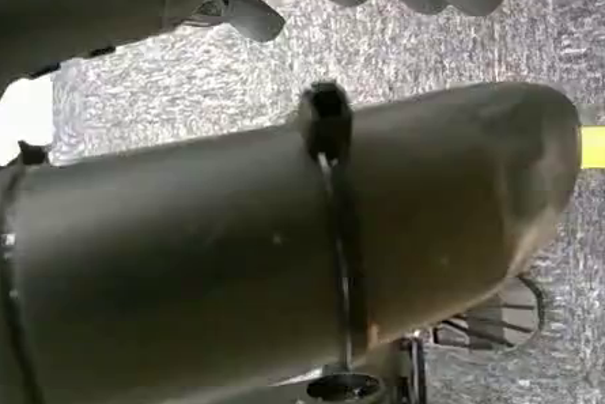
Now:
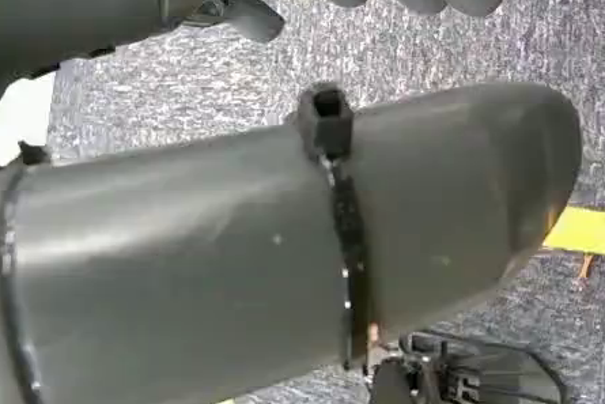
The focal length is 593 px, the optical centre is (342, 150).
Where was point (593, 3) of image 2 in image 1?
out of view
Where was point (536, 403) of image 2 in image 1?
[516, 310]
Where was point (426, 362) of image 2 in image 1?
hidden
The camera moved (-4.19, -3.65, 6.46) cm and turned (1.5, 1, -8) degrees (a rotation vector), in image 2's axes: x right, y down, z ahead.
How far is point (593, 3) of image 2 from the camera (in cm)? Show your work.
Same point in image 1: out of view, so can't triangulate
Estimated depth ~ 63.7 cm
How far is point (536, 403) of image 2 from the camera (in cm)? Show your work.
Same point in image 1: (516, 310)
Lens distortion: small
Without the rotation = (516, 310) rotated by (-1.5, -1, 8) degrees = (481, 348)
Shift in x = 481 - 536 = -55 px
Pixels from centre = 481 - 342 = 139 px
Depth = (focal length * move right - pixels from centre * move ahead) / shift = (593 * (-4.19) - 139 * 6.46) / (-55) = (-2484.67 - 897.94) / (-55) = -3382.61 / (-55) = 61.5 cm
